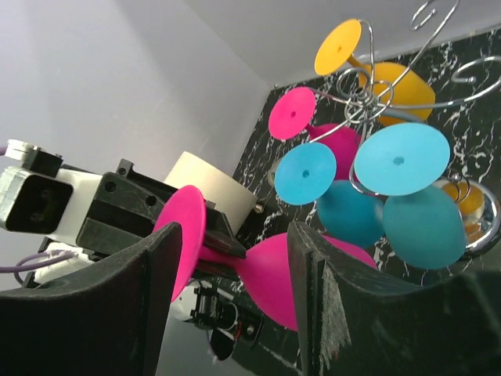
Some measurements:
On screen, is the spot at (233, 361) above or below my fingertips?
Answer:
Below.
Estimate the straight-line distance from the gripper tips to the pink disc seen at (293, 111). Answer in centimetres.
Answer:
Approximately 28.7cm.
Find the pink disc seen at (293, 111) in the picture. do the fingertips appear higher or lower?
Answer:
Lower.
